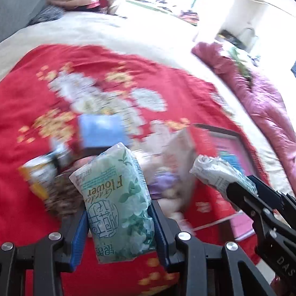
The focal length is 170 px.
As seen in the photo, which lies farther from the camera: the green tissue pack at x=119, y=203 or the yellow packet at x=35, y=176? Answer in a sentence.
The yellow packet is further.
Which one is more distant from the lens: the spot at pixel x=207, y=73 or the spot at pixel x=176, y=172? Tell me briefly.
The spot at pixel x=207, y=73, by depth.
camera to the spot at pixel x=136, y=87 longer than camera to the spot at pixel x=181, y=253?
yep
